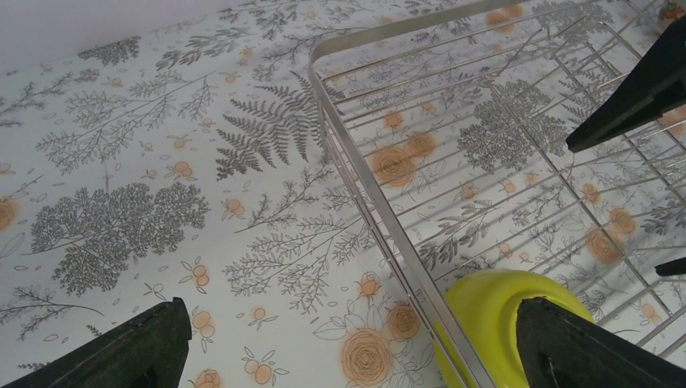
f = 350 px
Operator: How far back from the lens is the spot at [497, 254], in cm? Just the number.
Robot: 31.9
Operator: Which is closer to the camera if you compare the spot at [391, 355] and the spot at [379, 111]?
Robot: spot at [391, 355]
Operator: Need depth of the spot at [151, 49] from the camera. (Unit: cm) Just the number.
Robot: 35.9
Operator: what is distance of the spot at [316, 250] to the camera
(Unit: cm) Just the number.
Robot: 29.7
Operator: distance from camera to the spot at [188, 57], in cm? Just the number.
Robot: 36.1
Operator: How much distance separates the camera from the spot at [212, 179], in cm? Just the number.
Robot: 30.9
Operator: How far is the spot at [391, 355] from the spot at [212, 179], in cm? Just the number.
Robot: 20.9
